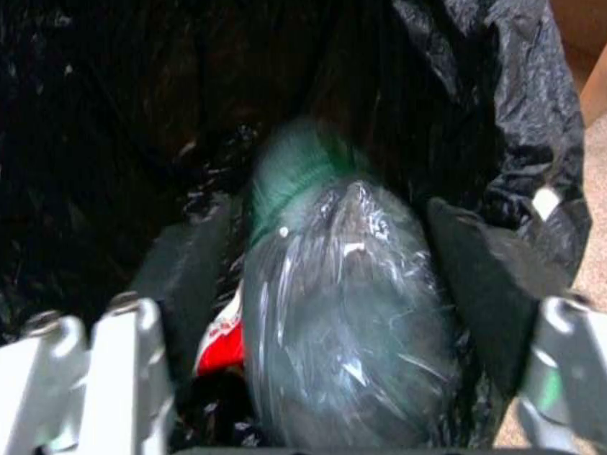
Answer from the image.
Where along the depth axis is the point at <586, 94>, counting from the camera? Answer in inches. 28.8 inches.
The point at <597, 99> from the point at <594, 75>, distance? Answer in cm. 12.0 centimeters.
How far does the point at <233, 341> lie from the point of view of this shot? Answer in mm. 226 millimeters.
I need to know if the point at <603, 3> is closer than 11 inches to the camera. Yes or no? No.
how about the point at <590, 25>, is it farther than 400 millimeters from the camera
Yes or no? Yes.
